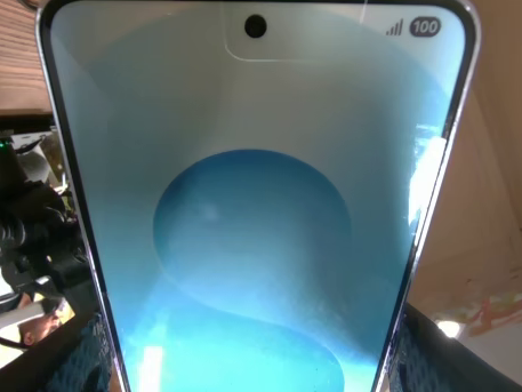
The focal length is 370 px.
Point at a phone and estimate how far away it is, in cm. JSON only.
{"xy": [257, 102], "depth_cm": 6.4}
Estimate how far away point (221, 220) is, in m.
0.07
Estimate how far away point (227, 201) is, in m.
0.07
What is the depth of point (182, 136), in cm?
6.7
